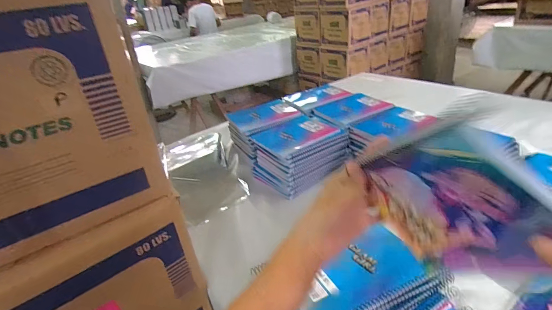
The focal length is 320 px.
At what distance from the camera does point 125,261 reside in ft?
1.53

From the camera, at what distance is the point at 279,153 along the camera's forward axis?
795 millimetres

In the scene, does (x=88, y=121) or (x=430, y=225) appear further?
(x=88, y=121)

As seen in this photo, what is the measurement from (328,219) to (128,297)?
463mm

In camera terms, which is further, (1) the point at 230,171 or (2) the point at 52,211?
(1) the point at 230,171

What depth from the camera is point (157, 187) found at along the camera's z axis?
1.512ft

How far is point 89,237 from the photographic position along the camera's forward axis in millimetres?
428

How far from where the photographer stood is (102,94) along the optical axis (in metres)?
0.38

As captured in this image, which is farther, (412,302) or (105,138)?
(412,302)

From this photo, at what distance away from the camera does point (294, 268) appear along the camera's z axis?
336 mm

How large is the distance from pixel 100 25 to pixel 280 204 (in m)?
0.56

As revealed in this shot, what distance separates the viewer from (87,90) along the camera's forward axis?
0.37 metres

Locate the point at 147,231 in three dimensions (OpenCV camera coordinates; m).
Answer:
(-0.190, 0.113, 0.470)

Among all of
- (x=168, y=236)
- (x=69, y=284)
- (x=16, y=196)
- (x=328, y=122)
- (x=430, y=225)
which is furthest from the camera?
(x=328, y=122)

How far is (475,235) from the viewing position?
27.3 cm

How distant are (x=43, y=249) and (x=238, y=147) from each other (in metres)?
0.69

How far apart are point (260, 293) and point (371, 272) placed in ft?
0.68

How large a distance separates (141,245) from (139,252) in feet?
0.04

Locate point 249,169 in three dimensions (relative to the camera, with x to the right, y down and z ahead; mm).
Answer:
(-78, 42, 927)

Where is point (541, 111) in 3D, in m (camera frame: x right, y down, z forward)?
(0.838, -0.137, 1.009)

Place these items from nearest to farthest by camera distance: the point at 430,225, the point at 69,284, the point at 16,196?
1. the point at 430,225
2. the point at 16,196
3. the point at 69,284

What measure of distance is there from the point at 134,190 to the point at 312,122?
0.58 meters

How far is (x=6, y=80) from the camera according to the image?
33.3 cm
